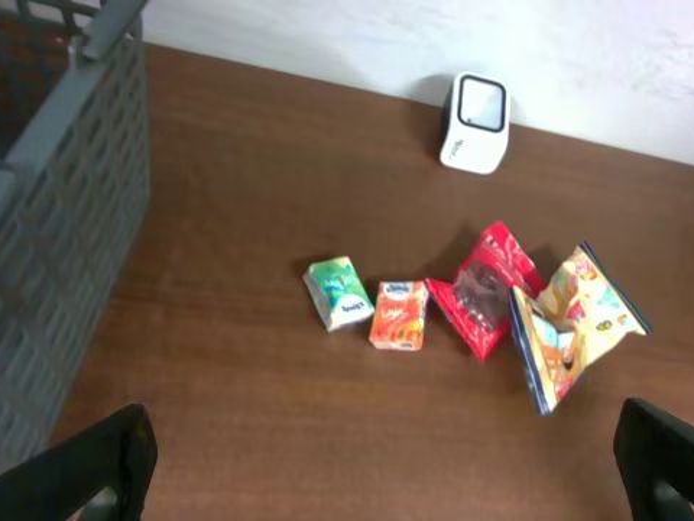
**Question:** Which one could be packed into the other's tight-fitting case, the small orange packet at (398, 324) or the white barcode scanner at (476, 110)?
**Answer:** The small orange packet.

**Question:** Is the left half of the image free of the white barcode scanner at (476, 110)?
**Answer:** Yes.

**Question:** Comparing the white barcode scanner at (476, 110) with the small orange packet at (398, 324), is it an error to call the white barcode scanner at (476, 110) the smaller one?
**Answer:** Yes.

